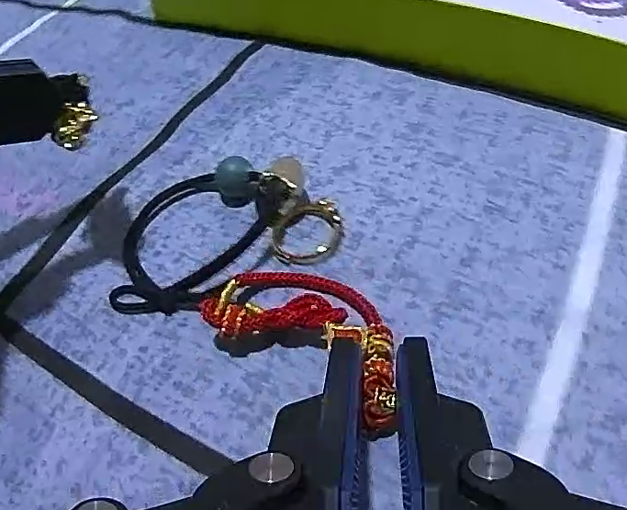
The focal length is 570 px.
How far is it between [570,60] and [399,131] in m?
0.067

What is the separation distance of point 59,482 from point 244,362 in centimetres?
6.0

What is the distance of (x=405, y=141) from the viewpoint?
19.0cm

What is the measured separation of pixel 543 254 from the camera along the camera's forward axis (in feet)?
0.507

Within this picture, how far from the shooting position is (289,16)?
225 millimetres

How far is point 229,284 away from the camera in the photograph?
156 mm

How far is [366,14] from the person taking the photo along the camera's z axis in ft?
0.673

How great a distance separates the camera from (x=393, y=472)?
12.2 cm

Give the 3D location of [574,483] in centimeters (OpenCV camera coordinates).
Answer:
(5.9, 5.4, 11.3)

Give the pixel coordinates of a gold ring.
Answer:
(308, 232)

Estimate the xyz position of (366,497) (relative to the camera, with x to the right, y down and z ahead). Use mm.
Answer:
(11, 55, 119)

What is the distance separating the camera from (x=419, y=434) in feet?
0.291

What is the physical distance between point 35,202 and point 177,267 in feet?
0.235

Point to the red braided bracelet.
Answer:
[299,310]

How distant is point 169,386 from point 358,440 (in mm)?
68

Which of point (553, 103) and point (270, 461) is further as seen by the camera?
point (553, 103)

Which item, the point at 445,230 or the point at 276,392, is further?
the point at 445,230

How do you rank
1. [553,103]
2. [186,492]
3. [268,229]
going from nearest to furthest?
[186,492]
[268,229]
[553,103]

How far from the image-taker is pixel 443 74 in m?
0.210
